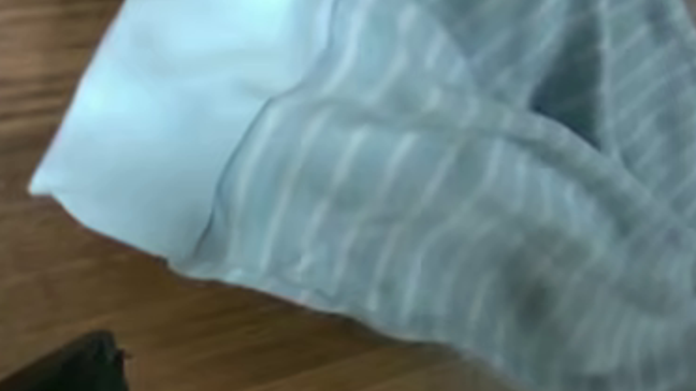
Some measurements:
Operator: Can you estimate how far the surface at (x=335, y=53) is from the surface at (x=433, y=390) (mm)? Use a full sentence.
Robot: The segment joining the surface at (x=433, y=390) and the surface at (x=335, y=53) has a length of 115 millimetres.
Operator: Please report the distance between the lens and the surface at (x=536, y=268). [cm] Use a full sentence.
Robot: The surface at (x=536, y=268) lies at roughly 17.0 centimetres from the camera.
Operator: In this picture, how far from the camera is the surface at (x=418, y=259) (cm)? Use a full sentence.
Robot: Along the camera's viewing axis, the surface at (x=418, y=259) is 15.9 centimetres out.
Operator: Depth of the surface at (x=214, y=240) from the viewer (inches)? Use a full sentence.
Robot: Along the camera's viewing axis, the surface at (x=214, y=240) is 5.6 inches out.
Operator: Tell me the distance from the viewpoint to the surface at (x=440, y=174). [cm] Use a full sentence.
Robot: The surface at (x=440, y=174) has a depth from the camera of 14.9 centimetres.
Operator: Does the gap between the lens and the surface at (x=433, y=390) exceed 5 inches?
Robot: yep
